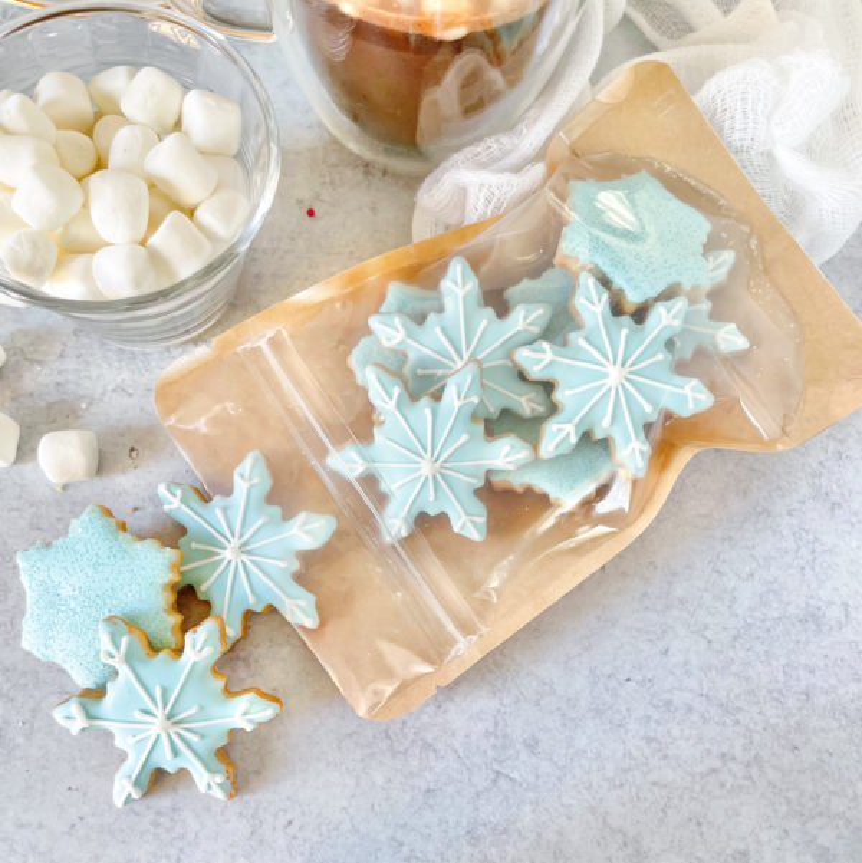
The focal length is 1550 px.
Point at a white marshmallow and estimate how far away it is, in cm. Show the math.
Location: (180, 171)
Endpoints: (155, 145), (206, 197)
Apparent size = √((206 - 155)² + (197 - 145)²) = 73 px
Actual size ≈ 1.6 cm
Distance = focal length × actual size / apparent size = 1550 × 1.6 / 73 = 34.0 cm
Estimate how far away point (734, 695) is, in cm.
36.3
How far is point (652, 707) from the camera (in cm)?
36.1
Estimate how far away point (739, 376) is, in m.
0.36
